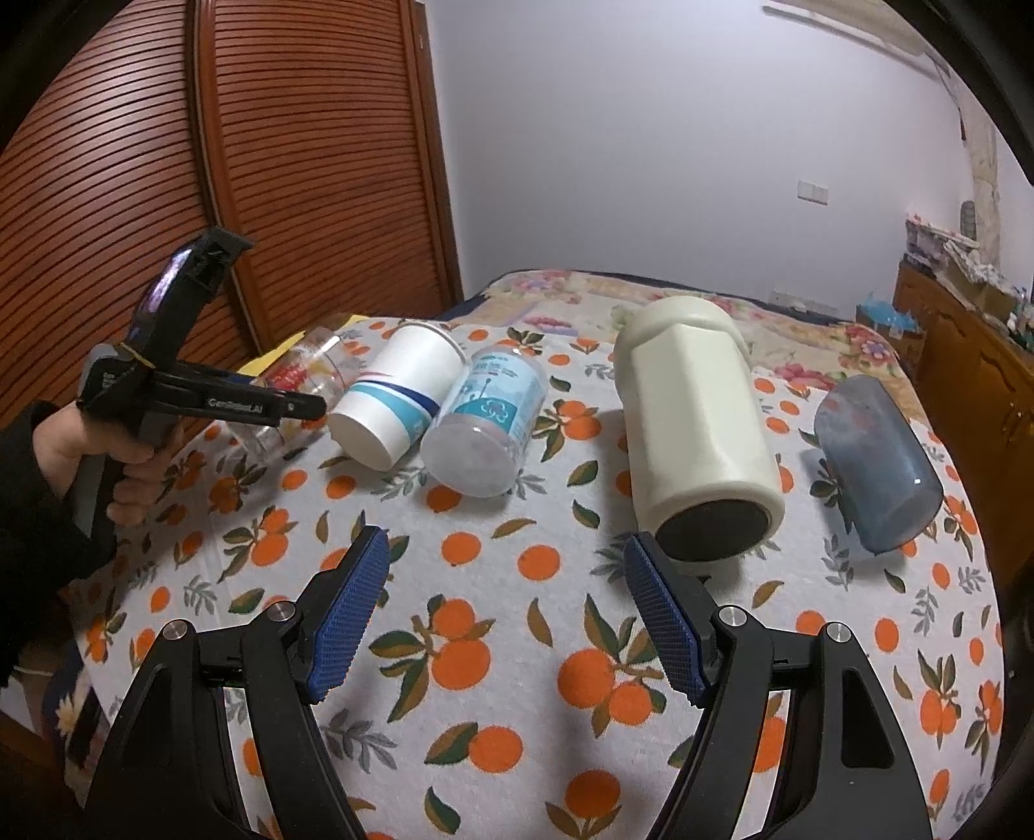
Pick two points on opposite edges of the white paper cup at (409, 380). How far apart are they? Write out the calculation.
Physical size ≈ 10.4 cm
Opposite edges: (349, 456), (448, 333)
Apparent size = √((448 − 349)² + (456 − 333)²) = 158 px
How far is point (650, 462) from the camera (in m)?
0.164
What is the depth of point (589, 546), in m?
0.195
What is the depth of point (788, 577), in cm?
15.9
